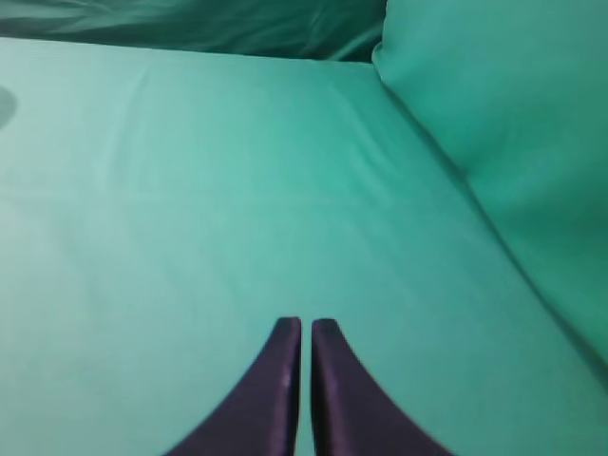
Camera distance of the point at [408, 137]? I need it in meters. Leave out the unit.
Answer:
0.521
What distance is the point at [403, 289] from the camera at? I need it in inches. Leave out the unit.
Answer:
13.3
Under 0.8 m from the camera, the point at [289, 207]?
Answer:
yes
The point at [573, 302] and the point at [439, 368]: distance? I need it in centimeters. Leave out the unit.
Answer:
10.5
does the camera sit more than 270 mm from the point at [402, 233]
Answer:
yes
